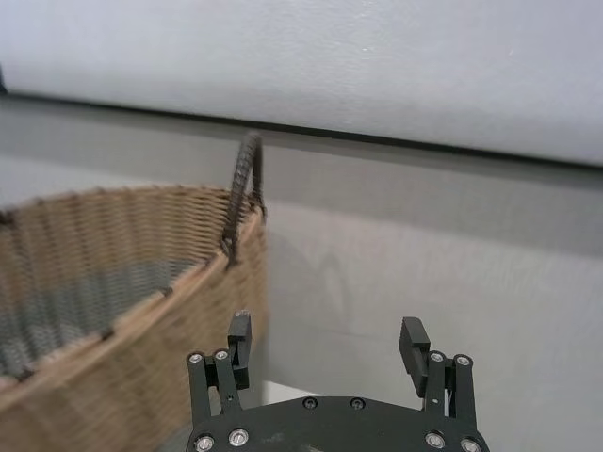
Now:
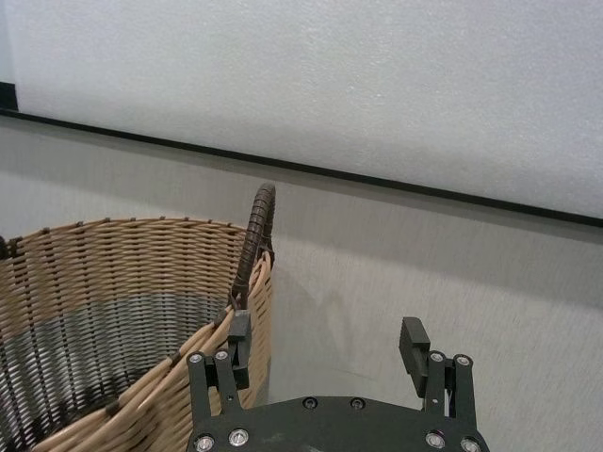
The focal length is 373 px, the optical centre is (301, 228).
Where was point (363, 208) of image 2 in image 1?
[355, 168]
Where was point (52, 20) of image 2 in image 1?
out of view
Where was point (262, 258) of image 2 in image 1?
[252, 211]
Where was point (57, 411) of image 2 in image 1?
hidden
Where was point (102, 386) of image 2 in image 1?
hidden
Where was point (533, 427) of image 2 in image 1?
[530, 376]
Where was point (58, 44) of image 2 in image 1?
[39, 16]
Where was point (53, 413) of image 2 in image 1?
hidden
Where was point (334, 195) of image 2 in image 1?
[326, 156]
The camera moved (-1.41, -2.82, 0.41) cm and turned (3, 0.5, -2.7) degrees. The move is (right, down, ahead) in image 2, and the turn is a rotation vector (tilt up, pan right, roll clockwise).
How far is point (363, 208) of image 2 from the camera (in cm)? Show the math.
Match in image 1: (355, 168)
Lens distortion: small
With the camera's turn undone = (355, 168) rotated by (-3, -0.5, 2.7) degrees = (354, 190)
Disparity in y = 190 - 208 = -18 px
Pixels from centre = 190 - 228 = -38 px
Depth = (focal length · move down - pixels from centre · move ahead) / disparity = (373 · (-2.82) - (-38) · 0.41) / (-18) = (-1051.86 - (-15.58)) / (-18) = -1036.28 / (-18) = 57.6 cm
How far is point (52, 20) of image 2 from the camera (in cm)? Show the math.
Match in image 1: out of view, so can't triangulate
Depth by eye ≈ 58.5 cm
